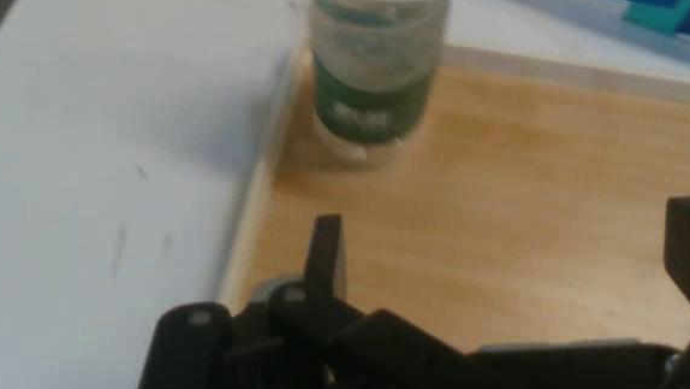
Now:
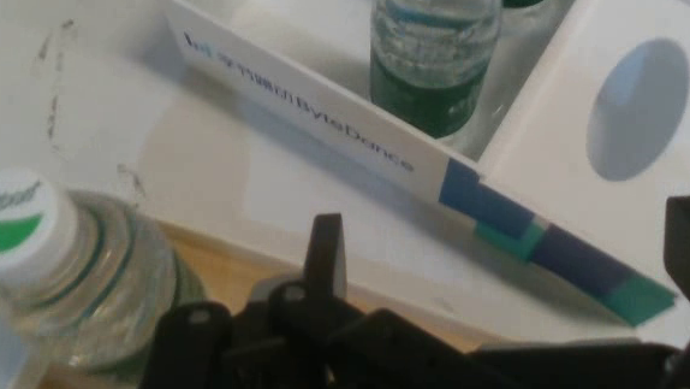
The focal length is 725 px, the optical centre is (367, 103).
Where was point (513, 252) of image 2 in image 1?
[664, 27]
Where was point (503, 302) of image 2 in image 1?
[662, 70]
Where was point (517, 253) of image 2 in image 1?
[665, 27]
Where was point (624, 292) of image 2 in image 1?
out of view
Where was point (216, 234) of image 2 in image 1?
hidden
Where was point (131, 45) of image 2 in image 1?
out of view
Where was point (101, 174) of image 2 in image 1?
[276, 11]
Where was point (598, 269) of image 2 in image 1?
out of view
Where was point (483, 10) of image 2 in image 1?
out of view
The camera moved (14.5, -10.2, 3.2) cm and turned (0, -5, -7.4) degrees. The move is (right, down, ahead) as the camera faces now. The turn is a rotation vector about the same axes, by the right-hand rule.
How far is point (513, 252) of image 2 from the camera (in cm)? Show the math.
Same point in image 1: (664, 27)
Lens distortion: small
Without the rotation = (664, 27) rotated by (0, 5, 7.4) degrees = (748, 69)
Shift in x = 748 - 513 = 235 px
Pixels from centre = 748 - 367 = 381 px
Depth = (focal length * move right - pixels from centre * move ahead) / shift = (725 * 14.5 - 381 * 3.2) / 235 = (10512.5 - 1219.2) / 235 = 9293.3 / 235 = 39.5 cm
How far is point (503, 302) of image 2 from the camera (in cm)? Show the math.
Same point in image 1: (662, 70)
Lens distortion: small
Without the rotation = (662, 70) rotated by (0, 5, 7.4) degrees = (740, 113)
Shift in x = 740 - 503 = 237 px
Pixels from centre = 740 - 367 = 373 px
Depth = (focal length * move right - pixels from centre * move ahead) / shift = (725 * 14.5 - 373 * 3.2) / 237 = (10512.5 - 1193.6) / 237 = 9318.9 / 237 = 39.3 cm
